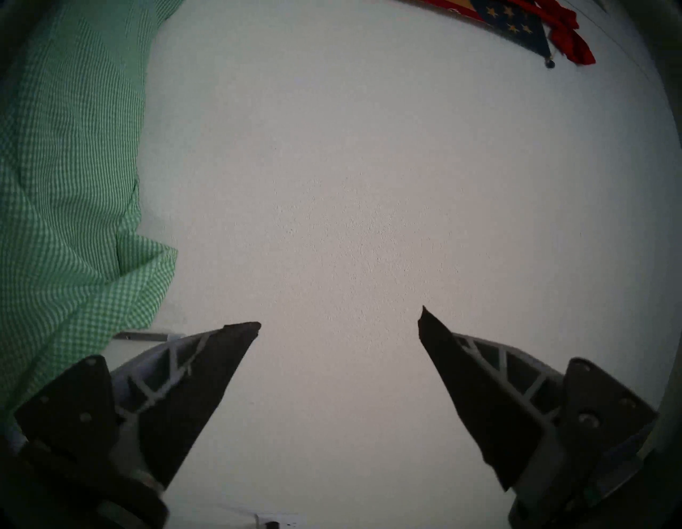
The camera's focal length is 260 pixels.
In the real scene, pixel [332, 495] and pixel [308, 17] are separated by 946 mm, point to point.
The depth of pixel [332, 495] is 481 mm.
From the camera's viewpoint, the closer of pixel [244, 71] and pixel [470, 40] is pixel [244, 71].
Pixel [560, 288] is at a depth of 546 mm.
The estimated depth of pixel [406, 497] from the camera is 514 mm.
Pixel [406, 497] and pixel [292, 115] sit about 838 mm from each other.
